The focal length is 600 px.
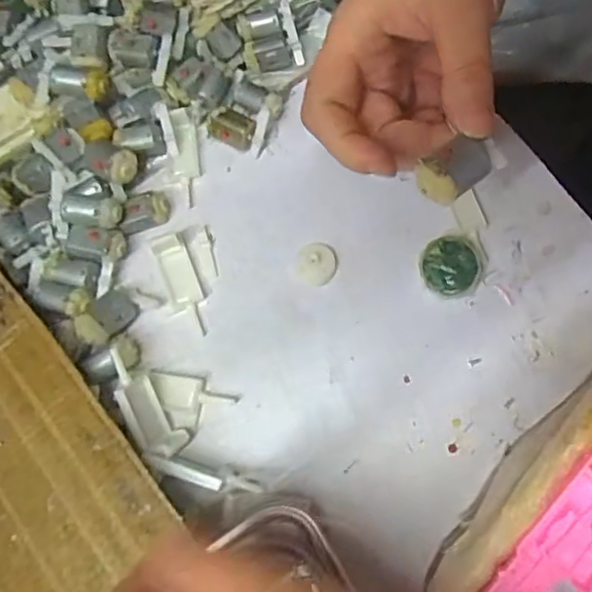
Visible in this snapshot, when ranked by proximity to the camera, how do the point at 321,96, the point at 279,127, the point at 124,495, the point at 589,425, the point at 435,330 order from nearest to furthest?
the point at 321,96 < the point at 589,425 < the point at 124,495 < the point at 435,330 < the point at 279,127

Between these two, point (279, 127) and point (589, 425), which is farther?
point (279, 127)

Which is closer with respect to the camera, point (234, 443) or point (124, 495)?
point (124, 495)

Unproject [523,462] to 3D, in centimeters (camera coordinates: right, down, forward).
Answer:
(10.9, 7.9, 28.8)

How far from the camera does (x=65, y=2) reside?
14.37 inches

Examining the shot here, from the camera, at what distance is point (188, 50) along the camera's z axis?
37.1 centimetres

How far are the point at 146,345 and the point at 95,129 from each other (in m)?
0.125

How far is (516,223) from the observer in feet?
1.089

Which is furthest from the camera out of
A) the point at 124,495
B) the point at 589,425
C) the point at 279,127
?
the point at 279,127

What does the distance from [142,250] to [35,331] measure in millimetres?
67

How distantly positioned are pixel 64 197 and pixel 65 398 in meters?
0.105

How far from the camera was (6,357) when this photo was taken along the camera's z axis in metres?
0.332

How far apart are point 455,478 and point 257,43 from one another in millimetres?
273

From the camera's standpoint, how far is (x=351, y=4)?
231 mm

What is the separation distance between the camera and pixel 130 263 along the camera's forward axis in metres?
0.363

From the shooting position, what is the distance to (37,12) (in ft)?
1.305

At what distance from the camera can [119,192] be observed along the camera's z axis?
0.355 m

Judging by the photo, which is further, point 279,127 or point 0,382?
point 279,127

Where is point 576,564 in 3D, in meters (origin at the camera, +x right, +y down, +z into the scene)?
(0.126, 0.118, 0.272)

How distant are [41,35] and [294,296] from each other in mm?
222

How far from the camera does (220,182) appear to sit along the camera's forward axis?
1.198 ft

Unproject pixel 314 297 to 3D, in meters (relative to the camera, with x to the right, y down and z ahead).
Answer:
(0.012, 0.000, 0.345)

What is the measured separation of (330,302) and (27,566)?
177mm
